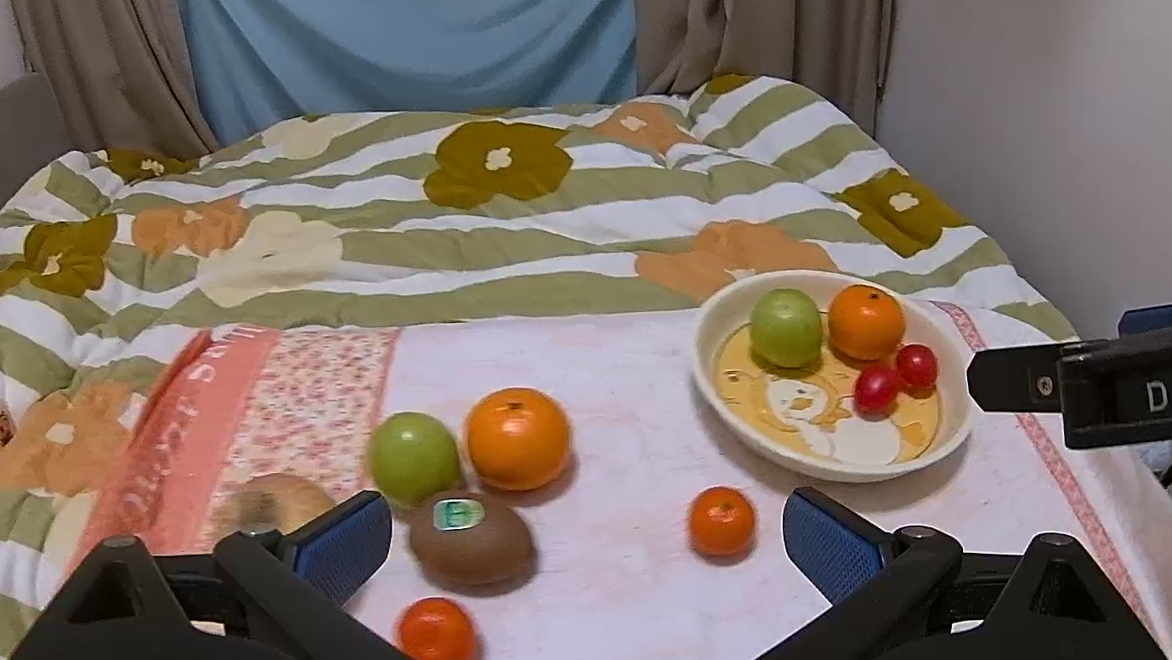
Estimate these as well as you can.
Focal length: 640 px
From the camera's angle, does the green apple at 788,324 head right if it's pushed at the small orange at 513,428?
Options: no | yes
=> no
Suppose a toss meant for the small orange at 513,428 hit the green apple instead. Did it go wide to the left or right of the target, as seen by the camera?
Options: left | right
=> right
